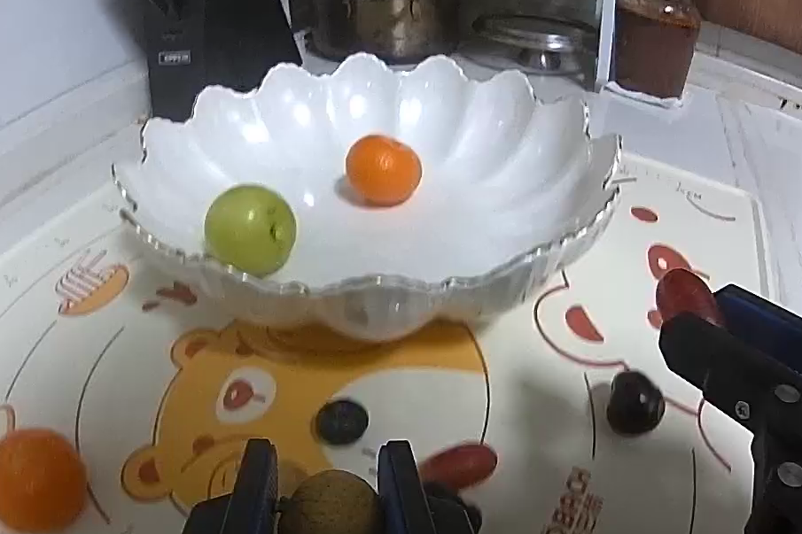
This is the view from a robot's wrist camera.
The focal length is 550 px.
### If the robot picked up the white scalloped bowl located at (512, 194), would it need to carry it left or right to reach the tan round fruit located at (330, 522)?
Left.

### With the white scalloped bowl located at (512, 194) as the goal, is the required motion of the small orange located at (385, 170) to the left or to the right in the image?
Right.

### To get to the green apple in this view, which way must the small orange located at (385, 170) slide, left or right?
Left.

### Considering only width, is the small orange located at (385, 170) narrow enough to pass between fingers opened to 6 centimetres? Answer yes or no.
Yes.

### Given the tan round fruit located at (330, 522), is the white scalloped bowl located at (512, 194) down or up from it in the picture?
Up.

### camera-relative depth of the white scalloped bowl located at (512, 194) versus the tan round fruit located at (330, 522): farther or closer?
Farther.

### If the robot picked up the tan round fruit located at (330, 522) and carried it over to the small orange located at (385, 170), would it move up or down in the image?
Up.

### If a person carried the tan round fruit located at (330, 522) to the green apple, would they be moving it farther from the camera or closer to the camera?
Farther.

